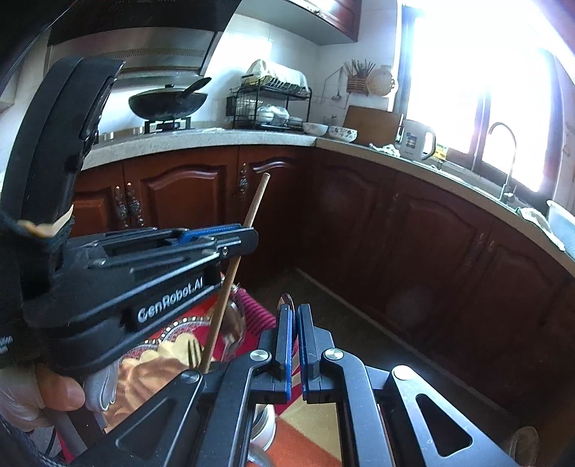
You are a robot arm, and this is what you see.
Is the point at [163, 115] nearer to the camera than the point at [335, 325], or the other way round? The point at [163, 115].
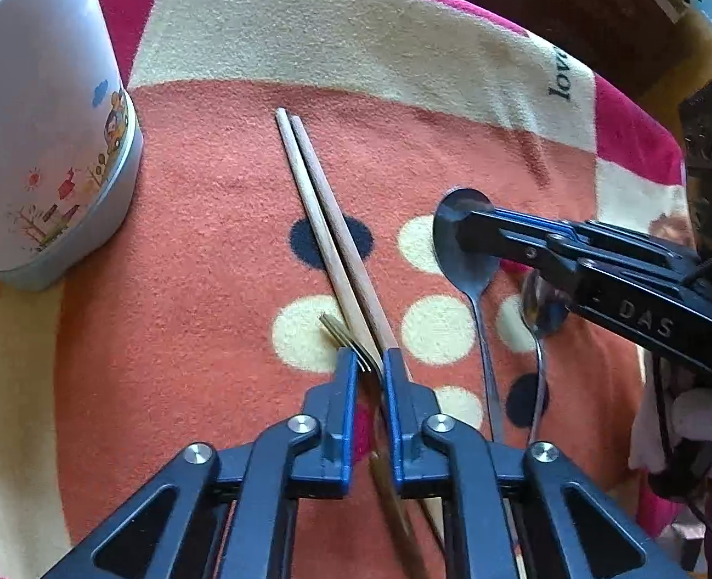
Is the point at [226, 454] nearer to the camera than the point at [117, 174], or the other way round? The point at [226, 454].
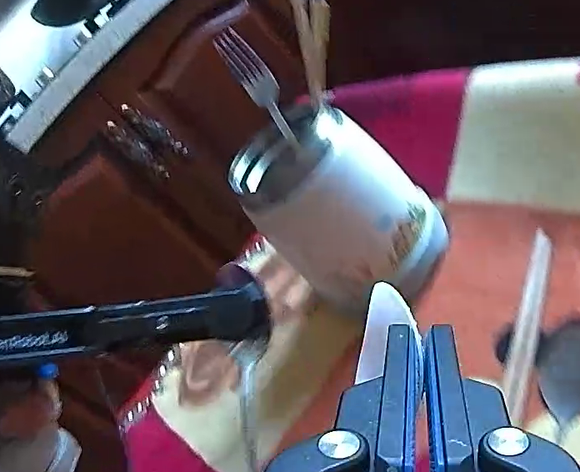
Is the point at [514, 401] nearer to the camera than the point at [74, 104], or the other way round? The point at [514, 401].
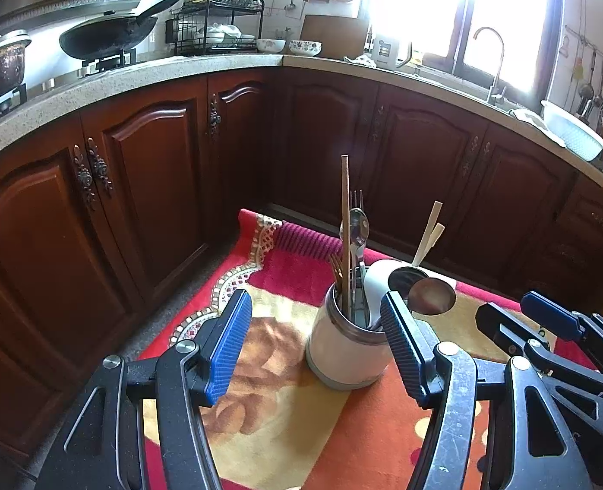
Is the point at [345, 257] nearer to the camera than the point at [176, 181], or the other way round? The point at [345, 257].
